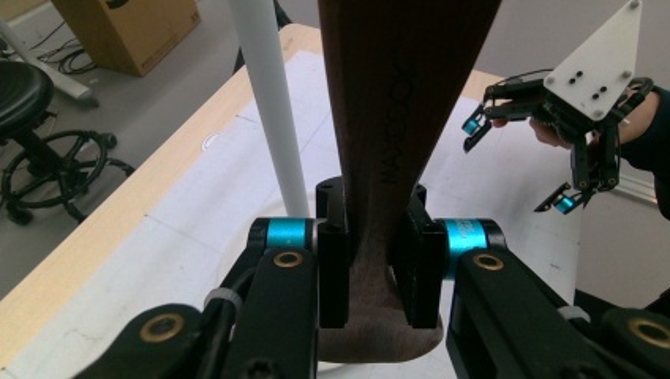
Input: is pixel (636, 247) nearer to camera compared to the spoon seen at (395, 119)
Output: No.
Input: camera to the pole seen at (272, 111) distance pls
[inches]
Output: 8.0 in.
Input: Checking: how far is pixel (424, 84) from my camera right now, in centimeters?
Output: 5.4 cm.
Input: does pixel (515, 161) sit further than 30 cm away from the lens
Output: Yes.
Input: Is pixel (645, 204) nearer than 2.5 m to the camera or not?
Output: Yes.
